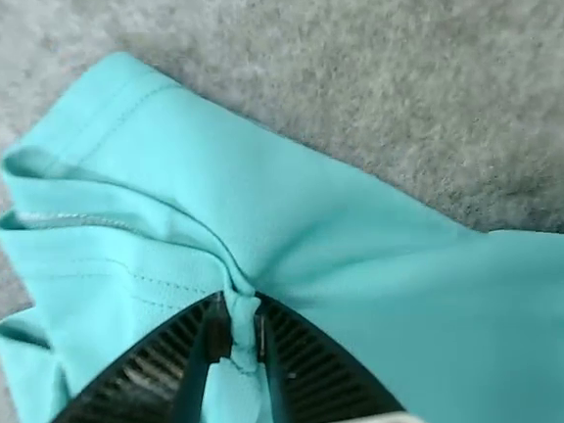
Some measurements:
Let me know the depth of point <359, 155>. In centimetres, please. 15 centimeters
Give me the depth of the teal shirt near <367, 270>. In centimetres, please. 14 centimeters
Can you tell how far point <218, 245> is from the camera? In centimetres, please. 13 centimeters
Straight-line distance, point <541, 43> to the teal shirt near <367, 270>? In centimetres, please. 9 centimeters
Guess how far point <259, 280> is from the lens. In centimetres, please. 13 centimeters
